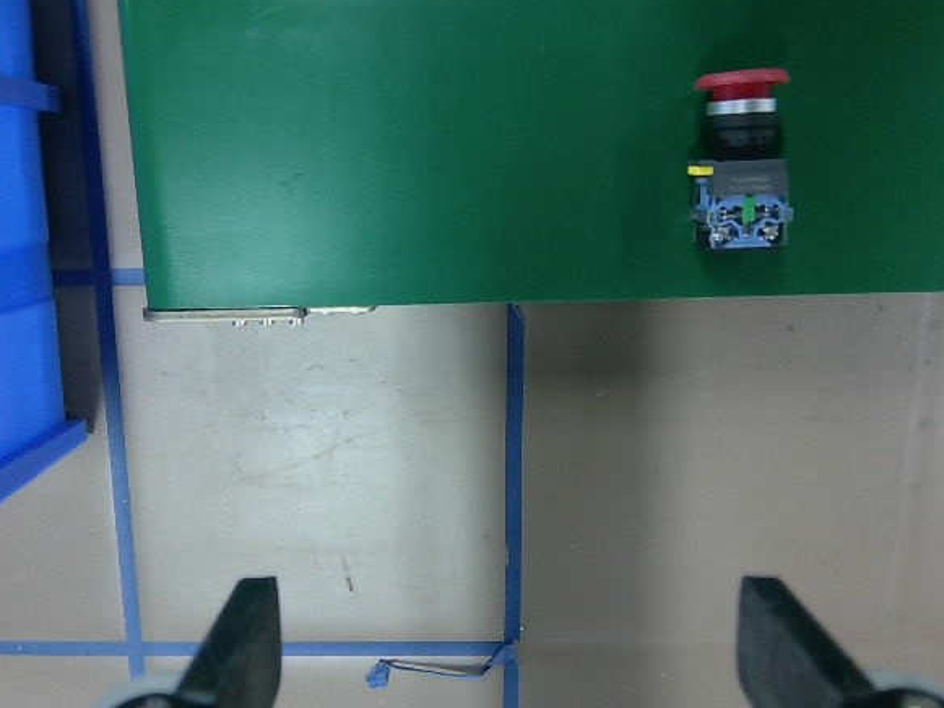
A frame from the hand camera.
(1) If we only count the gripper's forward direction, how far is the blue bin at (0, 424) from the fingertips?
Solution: 22.0 centimeters.
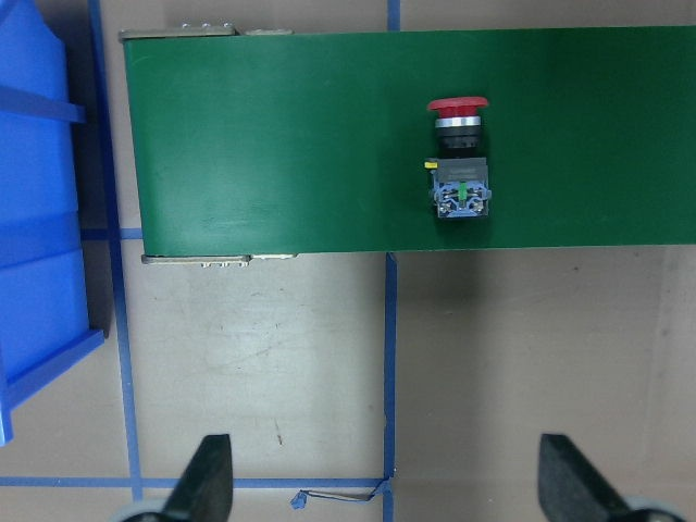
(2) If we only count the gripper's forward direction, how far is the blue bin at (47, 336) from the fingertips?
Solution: 21.9 centimeters.
